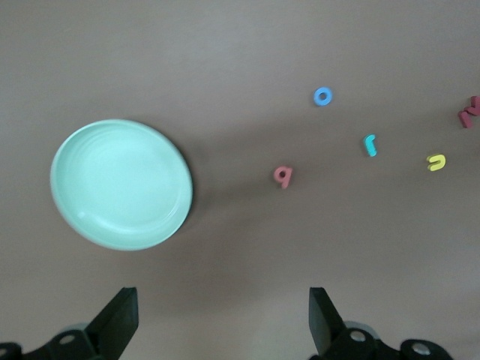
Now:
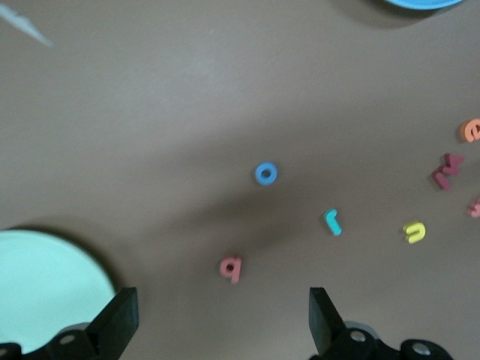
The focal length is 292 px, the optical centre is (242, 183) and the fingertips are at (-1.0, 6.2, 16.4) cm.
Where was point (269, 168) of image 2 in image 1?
[326, 92]
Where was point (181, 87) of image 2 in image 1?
[264, 15]
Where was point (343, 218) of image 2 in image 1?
[379, 143]
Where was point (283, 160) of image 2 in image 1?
[339, 87]
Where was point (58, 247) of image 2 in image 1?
[156, 138]
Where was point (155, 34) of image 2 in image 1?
out of view
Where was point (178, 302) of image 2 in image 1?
[235, 200]
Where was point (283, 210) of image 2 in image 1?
[331, 130]
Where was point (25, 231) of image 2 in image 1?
[133, 120]
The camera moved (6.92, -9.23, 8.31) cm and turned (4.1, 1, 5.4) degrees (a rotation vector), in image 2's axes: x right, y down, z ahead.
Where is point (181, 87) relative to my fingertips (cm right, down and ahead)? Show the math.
In image 1: (264, 15)
Lens distortion: small
With the camera's turn undone = (264, 15) rotated by (-4.1, -1, -5.4) degrees = (244, 41)
Disparity in x = 244 − 181 = 63 px
Pixels from centre = 244 − 242 = 2 px
Depth = (focal length × move right − pixels from centre × move ahead) ÷ disparity = (292 × 6.92 − 2 × 8.31) ÷ 63 = (2020.64 − 16.62) ÷ 63 = 2004.02 ÷ 63 = 31.8 cm
Right of the camera = (x − centre x) × depth ÷ focal length = (181 − 242) × 31.8 ÷ 292 = -6.6 cm
Down from the camera = (y − centre y) × depth ÷ focal length = (87 − 183) × 31.8 ÷ 292 = -10.5 cm
Offset = (right, down, depth) − fingertips = (-6.6, -10.5, 31.8) − (-1.0, 6.2, 16.4) = (-5.6, -16.7, 15.4) cm
Would closing now pinch that exact spot? no
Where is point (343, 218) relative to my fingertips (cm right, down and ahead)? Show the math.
In image 1: (379, 143)
Lens distortion: small
With the camera's turn undone = (379, 143) rotated by (-4.1, -1, -5.4) degrees = (368, 152)
Disparity in y = 152 − 218 = -66 px
Pixels from centre = 152 − 183 = -31 px
Depth = (focal length × move down − pixels from centre × move ahead) ÷ disparity = (292 × (-9.23) − (-31) × 8.31) ÷ (-66) = (-2695.16 − (-257.61)) ÷ (-66) = -2437.55 ÷ (-66) = 36.9 cm
Right of the camera = (x − centre x) × depth ÷ focal length = (343 − 242) × 36.9 ÷ 292 = 12.8 cm
Down from the camera = (y − centre y) × depth ÷ focal length = (218 − 183) × 36.9 ÷ 292 = 4.4 cm
Offset = (right, down, depth) − fingertips = (12.8, 4.4, 36.9) − (-1.0, 6.2, 16.4) = (13.8, -1.8, 20.5) cm
Would closing now pinch that exact spot? no
